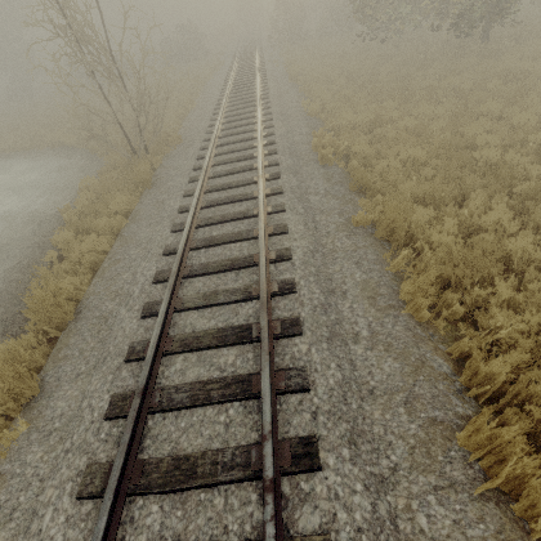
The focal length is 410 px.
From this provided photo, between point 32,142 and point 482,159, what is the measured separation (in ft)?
76.7

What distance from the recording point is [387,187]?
10126 millimetres

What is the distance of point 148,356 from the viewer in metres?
5.28

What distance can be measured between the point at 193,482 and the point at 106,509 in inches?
32.2

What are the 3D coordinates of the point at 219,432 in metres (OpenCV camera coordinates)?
(-0.56, 1.79, 4.32)

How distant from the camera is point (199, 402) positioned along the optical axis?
4669 mm

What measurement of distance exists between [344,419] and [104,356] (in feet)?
12.1

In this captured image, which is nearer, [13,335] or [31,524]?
[31,524]

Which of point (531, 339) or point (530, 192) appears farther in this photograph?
point (530, 192)

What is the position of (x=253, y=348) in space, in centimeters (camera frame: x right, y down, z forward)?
(-24, 106, 539)

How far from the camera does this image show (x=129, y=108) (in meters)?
26.8

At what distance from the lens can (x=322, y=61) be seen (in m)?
25.7

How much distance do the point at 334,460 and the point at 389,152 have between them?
940 centimetres

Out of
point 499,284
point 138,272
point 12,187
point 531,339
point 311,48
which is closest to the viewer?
point 531,339

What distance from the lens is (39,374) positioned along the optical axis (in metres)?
6.28

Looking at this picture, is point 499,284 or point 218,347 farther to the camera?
point 499,284

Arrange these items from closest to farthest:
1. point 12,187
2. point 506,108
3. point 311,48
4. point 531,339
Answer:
1. point 531,339
2. point 506,108
3. point 12,187
4. point 311,48

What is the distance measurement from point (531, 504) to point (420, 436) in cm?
104

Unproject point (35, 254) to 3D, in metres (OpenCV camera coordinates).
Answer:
(-6.45, -0.38, 11.33)

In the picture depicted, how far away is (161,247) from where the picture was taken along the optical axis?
27.9 feet

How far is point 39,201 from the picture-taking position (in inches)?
610

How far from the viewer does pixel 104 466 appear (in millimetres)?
4125

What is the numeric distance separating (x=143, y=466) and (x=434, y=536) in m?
2.83
